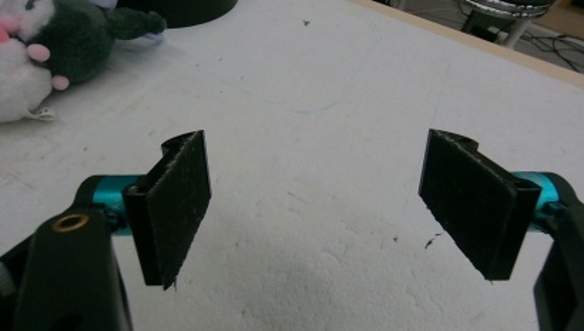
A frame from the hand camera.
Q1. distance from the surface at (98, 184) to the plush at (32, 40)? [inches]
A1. around 6.1 inches

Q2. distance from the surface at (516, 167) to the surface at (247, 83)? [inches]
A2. around 8.1 inches

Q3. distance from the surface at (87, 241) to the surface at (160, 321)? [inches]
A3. around 3.5 inches

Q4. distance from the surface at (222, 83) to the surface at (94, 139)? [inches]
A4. around 3.8 inches

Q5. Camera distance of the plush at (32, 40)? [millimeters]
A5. around 175 millimeters

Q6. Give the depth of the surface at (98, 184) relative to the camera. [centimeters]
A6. around 8.3 centimeters

